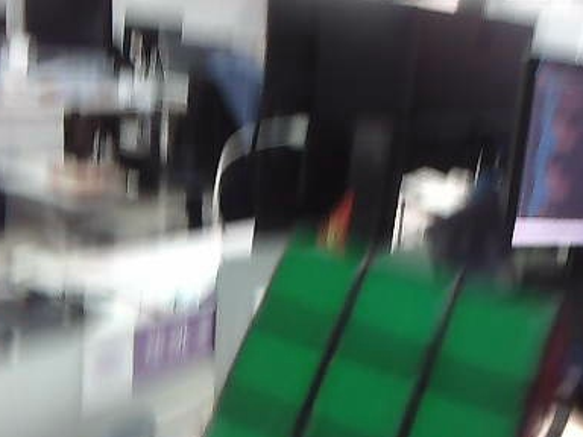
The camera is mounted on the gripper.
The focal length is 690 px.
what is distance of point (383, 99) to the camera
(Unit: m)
1.212 meters
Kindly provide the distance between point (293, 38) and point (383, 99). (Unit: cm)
19.7 centimeters
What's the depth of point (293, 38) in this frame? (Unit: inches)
44.4 inches
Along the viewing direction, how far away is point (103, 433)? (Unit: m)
0.764 meters
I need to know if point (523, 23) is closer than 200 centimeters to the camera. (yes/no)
yes
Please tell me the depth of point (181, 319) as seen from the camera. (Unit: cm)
81.0 centimeters
